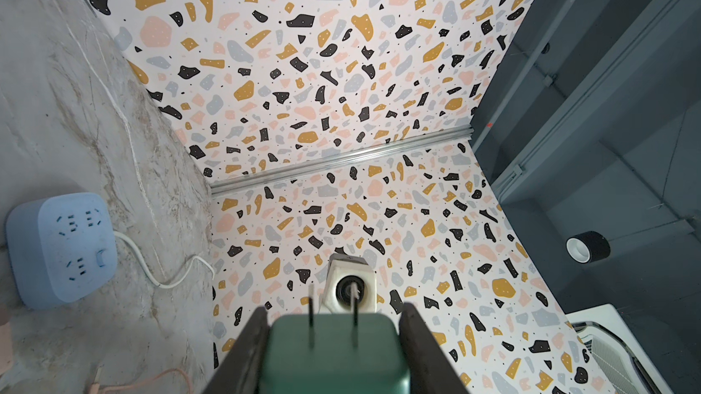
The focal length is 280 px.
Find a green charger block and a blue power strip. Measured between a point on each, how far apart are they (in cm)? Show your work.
Green charger block: at (333, 352), depth ≈ 7.9 cm
Blue power strip: at (61, 248), depth ≈ 26.2 cm
Offset across the image ≈ 25.0 cm
Depth offset = 26.2 - 7.9 = 18.3 cm
Distance = sqrt(offset across the image^2 + depth offset^2) = sqrt(25.0^2 + 18.3^2) = 31.0 cm
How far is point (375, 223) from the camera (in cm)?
91.3
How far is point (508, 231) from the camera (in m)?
0.939
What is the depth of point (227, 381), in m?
0.064
